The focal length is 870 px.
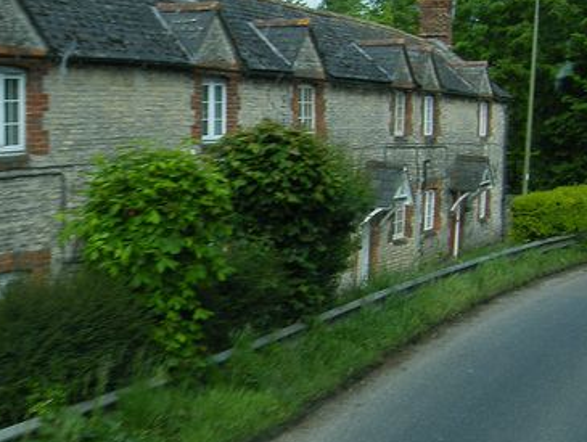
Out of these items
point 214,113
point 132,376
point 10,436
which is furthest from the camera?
point 214,113

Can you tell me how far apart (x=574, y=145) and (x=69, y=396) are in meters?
34.1

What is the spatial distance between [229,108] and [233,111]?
6.4 inches

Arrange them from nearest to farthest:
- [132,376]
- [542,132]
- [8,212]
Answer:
[132,376]
[8,212]
[542,132]

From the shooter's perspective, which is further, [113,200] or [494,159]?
[494,159]

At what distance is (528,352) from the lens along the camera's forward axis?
14.3m

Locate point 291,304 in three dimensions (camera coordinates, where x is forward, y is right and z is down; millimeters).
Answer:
(13615, -49, 1276)

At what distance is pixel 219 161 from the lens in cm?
1348

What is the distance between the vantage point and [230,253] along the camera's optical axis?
1292cm

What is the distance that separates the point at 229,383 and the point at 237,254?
248 cm

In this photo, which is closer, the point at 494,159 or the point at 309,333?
the point at 309,333

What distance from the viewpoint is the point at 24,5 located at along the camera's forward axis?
1219 cm

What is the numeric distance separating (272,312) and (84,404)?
4909 millimetres

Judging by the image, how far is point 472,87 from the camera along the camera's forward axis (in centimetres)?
3098

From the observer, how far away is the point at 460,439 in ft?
33.4

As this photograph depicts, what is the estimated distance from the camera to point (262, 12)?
872 inches

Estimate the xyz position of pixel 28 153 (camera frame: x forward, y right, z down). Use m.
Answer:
(12.59, -3.95, -1.00)

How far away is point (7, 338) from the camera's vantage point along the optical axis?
28.8 ft

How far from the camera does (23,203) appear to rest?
12502mm

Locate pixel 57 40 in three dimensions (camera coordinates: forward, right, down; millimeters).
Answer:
(13213, -3705, -2828)

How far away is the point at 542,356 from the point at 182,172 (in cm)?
673

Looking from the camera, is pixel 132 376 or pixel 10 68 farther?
pixel 10 68

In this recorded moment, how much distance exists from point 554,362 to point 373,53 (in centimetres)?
1355
